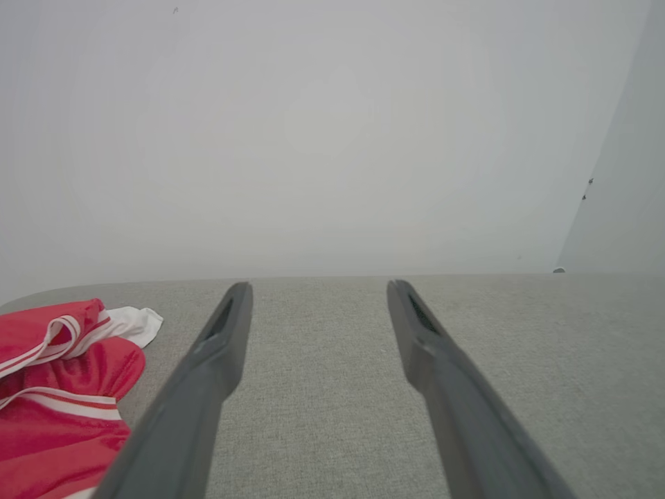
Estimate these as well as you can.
**Question:** Distance, pixel (557, 106) to the garment at (10, 409)?
**Answer:** ~84.0 cm.

**Question:** Can you tell how far pixel (610, 165) is from the camera?
**Answer:** ~69.0 cm.

**Question:** Find out if the garment at (10, 409) is farther than 40 cm from the camera
Return a boolean.
**Answer:** False

